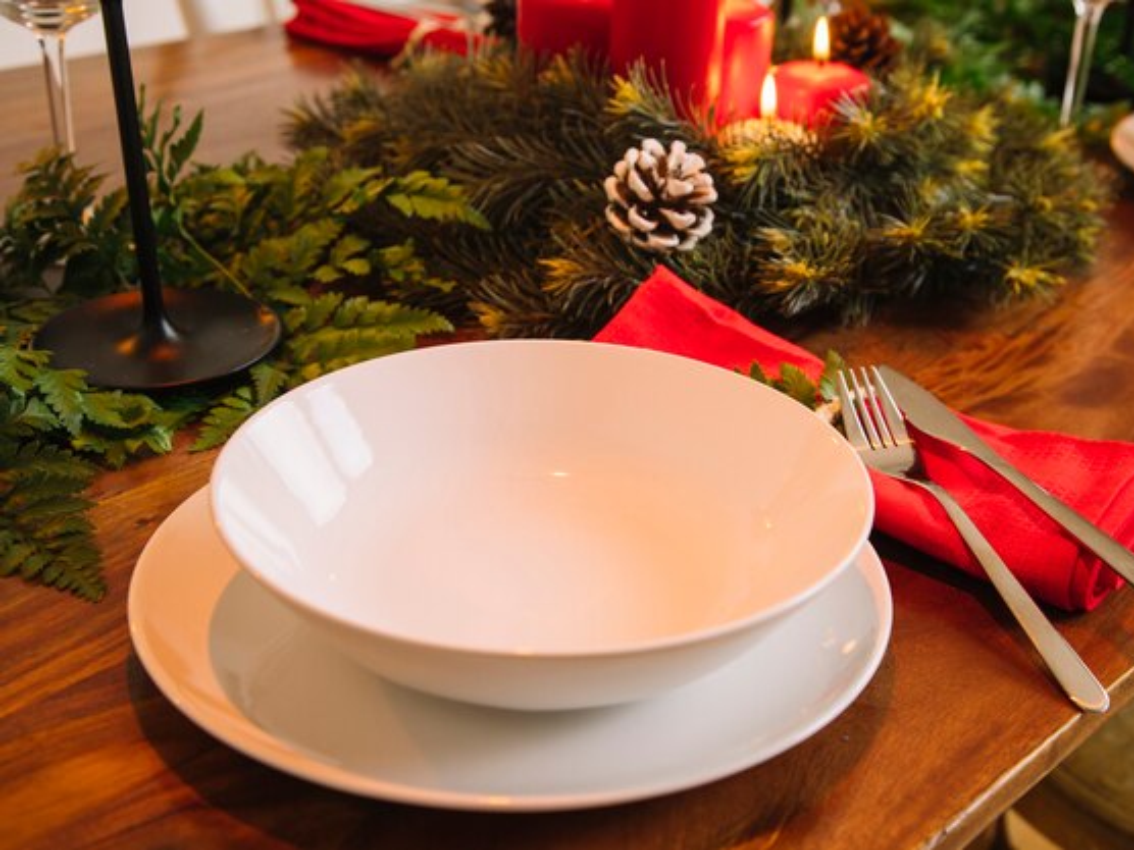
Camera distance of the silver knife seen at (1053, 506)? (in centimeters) 75.8 cm
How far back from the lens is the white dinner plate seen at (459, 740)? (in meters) 0.638 m
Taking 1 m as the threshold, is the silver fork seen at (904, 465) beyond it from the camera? nope
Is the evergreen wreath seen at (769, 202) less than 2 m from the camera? yep
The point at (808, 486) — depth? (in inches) 27.4 in
